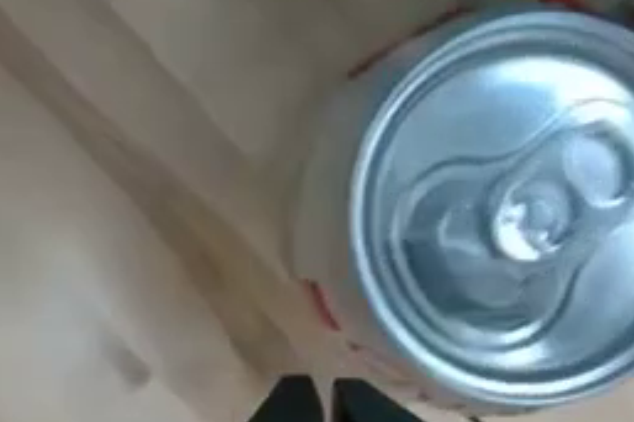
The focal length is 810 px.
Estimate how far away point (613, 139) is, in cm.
11.0
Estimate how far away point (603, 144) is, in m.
0.111
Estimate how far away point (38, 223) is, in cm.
27.4
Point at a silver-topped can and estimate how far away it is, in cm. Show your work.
Location: (506, 225)
Edge pixels: (506, 11), (506, 410)
Size in the image = 410 - 11 = 399 px
True size ≈ 5.5 cm
Depth = focal length * true size / size in the image = 810 * 5.5 / 399 = 11.2 cm
